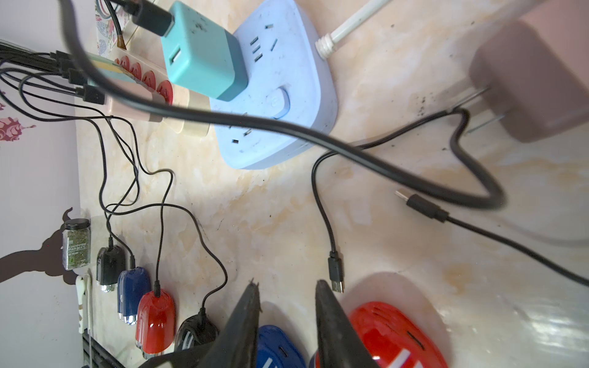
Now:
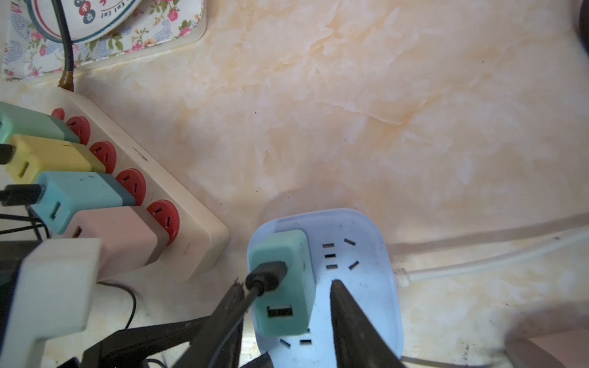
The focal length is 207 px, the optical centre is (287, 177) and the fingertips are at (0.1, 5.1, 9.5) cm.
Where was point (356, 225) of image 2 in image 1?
[271, 6]
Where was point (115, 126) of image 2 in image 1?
[145, 59]
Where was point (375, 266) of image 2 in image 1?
[289, 33]
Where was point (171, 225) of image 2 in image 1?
[168, 94]
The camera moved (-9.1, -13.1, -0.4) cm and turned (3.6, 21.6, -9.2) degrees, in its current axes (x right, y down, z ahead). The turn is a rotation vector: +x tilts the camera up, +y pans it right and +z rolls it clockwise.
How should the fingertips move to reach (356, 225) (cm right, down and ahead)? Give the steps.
In image 1: (271, 6)
Lens distortion: small
Without the rotation = (271, 6) rotated by (-3.6, -21.6, 9.2) degrees = (218, 8)
Shift in y = 8 - 225 = -217 px
Pixels from centre = 8 - 177 = -169 px
Depth = (focal length * move down - pixels from centre * move ahead) / shift = (207 * (-13.1) - (-169) * (-0.4)) / (-217) = (-2711.7 - 67.6) / (-217) = -2779.3 / (-217) = 12.8 cm
Right of the camera ~ 4.3 cm
Down from the camera ~ 2.8 cm
Offset = (right, down, depth) - fingertips = (4.3, 2.8, 12.8) - (0.1, 5.1, 9.5) = (4.2, -2.3, 3.3) cm
Between the fingers? no
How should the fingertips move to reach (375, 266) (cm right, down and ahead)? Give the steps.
In image 1: (289, 33)
Lens distortion: small
Without the rotation = (289, 33) rotated by (-3.6, -21.6, 9.2) degrees = (232, 41)
Shift in y = 41 - 266 = -225 px
Pixels from centre = 41 - 177 = -136 px
Depth = (focal length * move down - pixels from centre * move ahead) / shift = (207 * (-13.1) - (-136) * (-0.4)) / (-225) = (-2711.7 - 54.4) / (-225) = -2766.1 / (-225) = 12.3 cm
Right of the camera ~ 5.3 cm
Down from the camera ~ 5.0 cm
Offset = (right, down, depth) - fingertips = (5.3, 5.0, 12.3) - (0.1, 5.1, 9.5) = (5.2, -0.1, 2.8) cm
Between the fingers? no
